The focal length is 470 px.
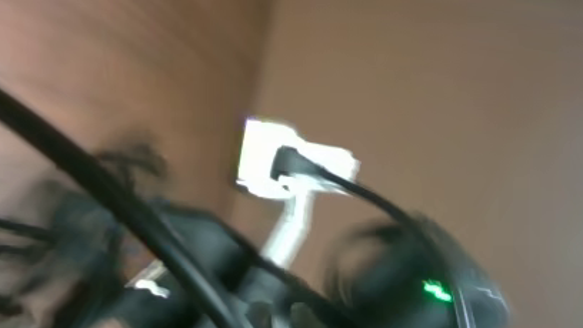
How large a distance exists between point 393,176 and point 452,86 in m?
0.190

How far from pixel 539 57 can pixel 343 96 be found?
1.125 feet

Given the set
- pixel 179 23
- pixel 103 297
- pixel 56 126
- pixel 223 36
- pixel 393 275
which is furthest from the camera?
pixel 223 36

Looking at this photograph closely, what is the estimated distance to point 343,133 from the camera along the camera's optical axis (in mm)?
855

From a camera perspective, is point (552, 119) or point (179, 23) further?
point (552, 119)

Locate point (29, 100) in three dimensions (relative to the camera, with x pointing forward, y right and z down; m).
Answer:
(0.317, -0.182, -0.044)

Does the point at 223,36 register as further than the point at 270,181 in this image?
Yes

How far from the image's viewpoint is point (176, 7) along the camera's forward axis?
0.500 metres

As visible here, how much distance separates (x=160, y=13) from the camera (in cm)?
46.8

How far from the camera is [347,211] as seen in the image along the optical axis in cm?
84.6

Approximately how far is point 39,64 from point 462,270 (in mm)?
302

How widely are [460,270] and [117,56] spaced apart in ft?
1.094

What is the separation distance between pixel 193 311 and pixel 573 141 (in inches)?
31.30

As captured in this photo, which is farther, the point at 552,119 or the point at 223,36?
the point at 552,119

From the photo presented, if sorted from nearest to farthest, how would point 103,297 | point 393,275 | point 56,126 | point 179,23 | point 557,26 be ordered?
point 103,297 < point 393,275 < point 56,126 < point 179,23 < point 557,26

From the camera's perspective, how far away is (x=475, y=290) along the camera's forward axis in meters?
0.234

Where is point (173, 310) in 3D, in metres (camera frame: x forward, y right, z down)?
(0.212, -0.054, 0.067)

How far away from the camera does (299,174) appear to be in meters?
0.235

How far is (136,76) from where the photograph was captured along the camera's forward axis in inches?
17.68

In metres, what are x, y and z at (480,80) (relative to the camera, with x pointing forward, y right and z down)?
(0.818, 0.333, -0.147)

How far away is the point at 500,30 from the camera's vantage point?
2.659ft

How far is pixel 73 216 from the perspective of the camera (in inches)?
8.33

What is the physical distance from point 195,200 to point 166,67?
0.229 meters
